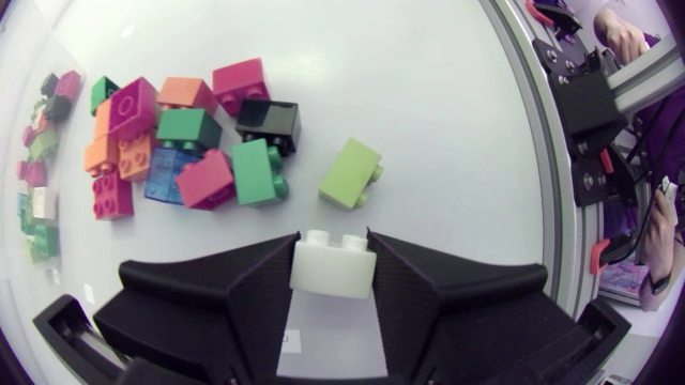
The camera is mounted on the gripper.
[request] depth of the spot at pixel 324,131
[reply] 6.1 inches or so.
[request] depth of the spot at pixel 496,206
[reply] 6.0 inches or so.
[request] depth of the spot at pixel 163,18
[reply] 6.7 inches or so.
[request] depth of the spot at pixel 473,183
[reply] 6.1 inches or so.
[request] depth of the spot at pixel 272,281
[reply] 2.6 inches or so.
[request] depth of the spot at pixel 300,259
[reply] 3.5 inches or so.
